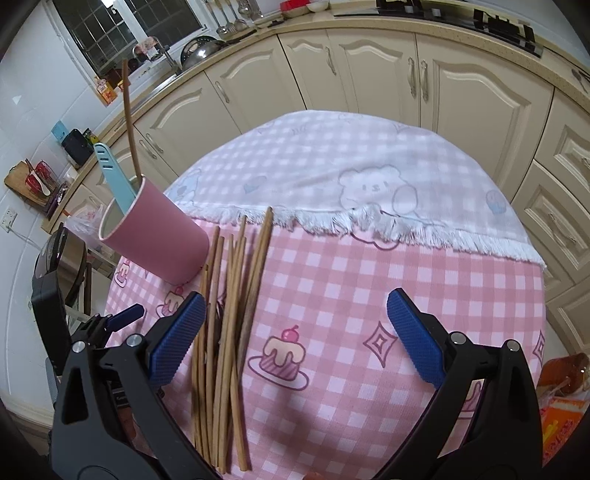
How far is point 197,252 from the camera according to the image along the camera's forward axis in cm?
23.4

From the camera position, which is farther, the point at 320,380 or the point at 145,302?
the point at 145,302

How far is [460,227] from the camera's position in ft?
0.536

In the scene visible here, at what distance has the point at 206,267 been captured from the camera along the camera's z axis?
0.750 ft

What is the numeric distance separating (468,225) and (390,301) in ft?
0.402

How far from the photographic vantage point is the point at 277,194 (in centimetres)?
25.4

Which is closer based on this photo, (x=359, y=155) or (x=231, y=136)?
(x=359, y=155)

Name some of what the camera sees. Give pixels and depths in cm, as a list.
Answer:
- pink cup (162,236): 19.1 cm
- light-blue utensil (114,177): 18.8 cm
- white fringed cloth (350,173): 23.5 cm
- pink checked cloth (368,281): 17.4 cm

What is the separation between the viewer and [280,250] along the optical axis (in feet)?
0.711

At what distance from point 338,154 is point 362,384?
238 millimetres

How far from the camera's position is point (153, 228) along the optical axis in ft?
0.593

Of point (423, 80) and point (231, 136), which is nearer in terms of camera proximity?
point (423, 80)

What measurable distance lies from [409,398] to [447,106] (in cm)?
71.5

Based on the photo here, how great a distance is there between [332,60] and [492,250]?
0.959 m

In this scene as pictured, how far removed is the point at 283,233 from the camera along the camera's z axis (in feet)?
0.745

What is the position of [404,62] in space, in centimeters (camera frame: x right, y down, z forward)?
(33.1, -50.7, 50.6)

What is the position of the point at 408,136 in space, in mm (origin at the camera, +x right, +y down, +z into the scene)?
(136, -110, 238)

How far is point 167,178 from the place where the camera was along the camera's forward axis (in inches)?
42.97
